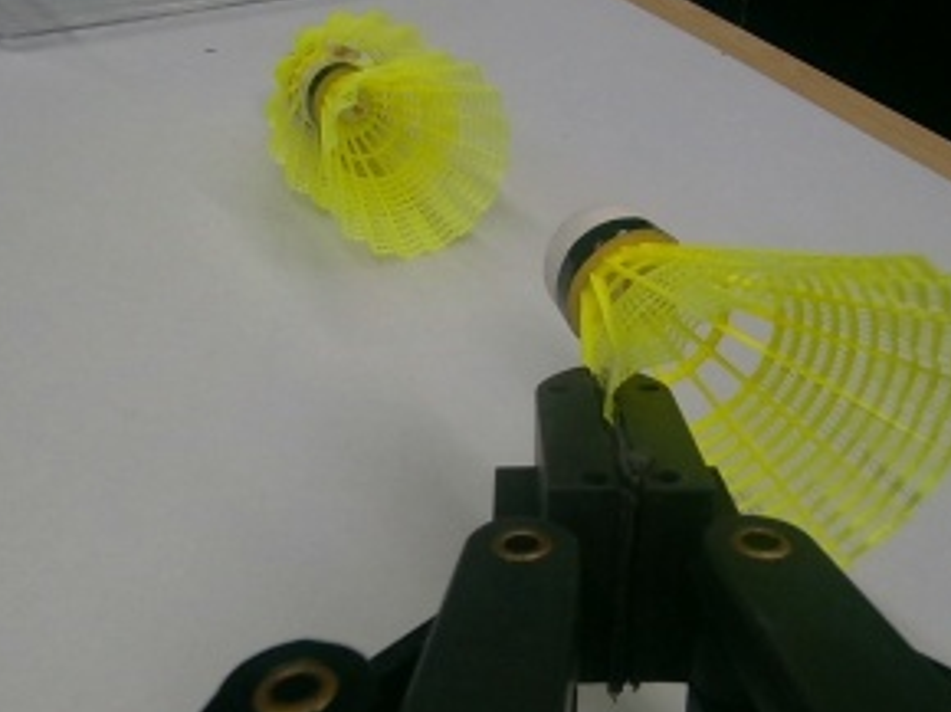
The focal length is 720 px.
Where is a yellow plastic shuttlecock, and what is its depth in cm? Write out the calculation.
Location: (385, 109)
Edges: (279, 71), (493, 199)
Apparent span = sqrt((493 - 279)^2 + (199 - 71)^2) = 249 px
True span ≈ 8.1 cm
Depth = focal length * true span / apparent span = 720 * 8.1 / 249 = 23.4 cm
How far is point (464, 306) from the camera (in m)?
0.229
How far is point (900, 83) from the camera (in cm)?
142.8
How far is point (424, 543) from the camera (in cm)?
17.2
